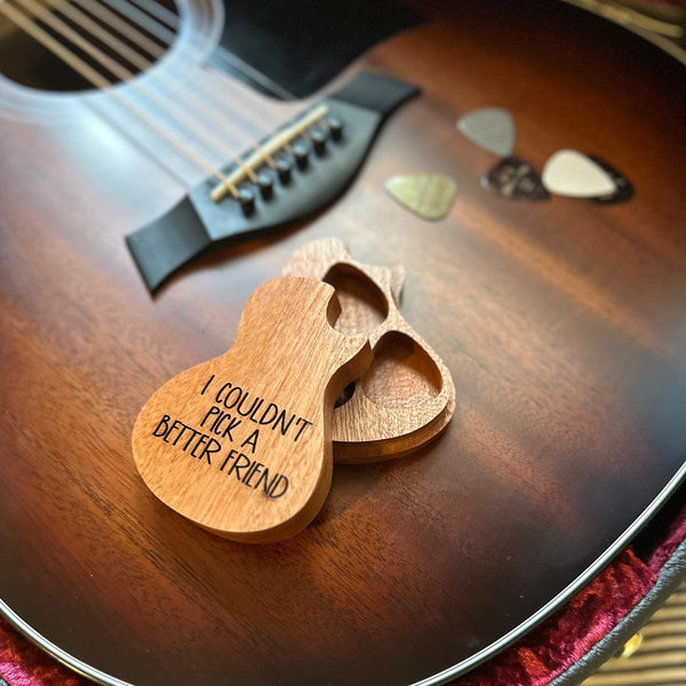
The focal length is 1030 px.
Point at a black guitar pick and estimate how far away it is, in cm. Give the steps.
Location: (515, 181)
Endpoints: (488, 172), (549, 194)
Apparent size = √((549 − 488)² + (194 − 172)²) = 65 px
Physical size ≈ 2.7 cm
Depth = focal length × physical size ÷ apparent size = 1030 × 2.7 ÷ 65 = 42.8 cm
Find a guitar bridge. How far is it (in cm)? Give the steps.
Location: (277, 183)
Endpoints: (140, 270), (412, 85)
Apparent size = √((412 − 140)² + (270 − 85)²) = 329 px
Physical size ≈ 13.7 cm
Depth = focal length × physical size ÷ apparent size = 1030 × 13.7 ÷ 329 = 42.9 cm
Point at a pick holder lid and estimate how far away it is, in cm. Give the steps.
Location: (254, 419)
Endpoints: (194, 521), (329, 286)
Apparent size = √((329 − 194)² + (521 − 286)²) = 271 px
Physical size ≈ 9.3 cm
Depth = focal length × physical size ÷ apparent size = 1030 × 9.3 ÷ 271 = 35.3 cm
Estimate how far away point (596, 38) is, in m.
0.478
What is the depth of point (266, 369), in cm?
36.3
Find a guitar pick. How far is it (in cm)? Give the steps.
Location: (576, 176)
Endpoints: (544, 167), (616, 188)
Apparent size = √((616 − 544)² + (188 − 167)²) = 75 px
Physical size ≈ 3.2 cm
Depth = focal length × physical size ÷ apparent size = 1030 × 3.2 ÷ 75 = 43.9 cm
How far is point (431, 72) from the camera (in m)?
0.472
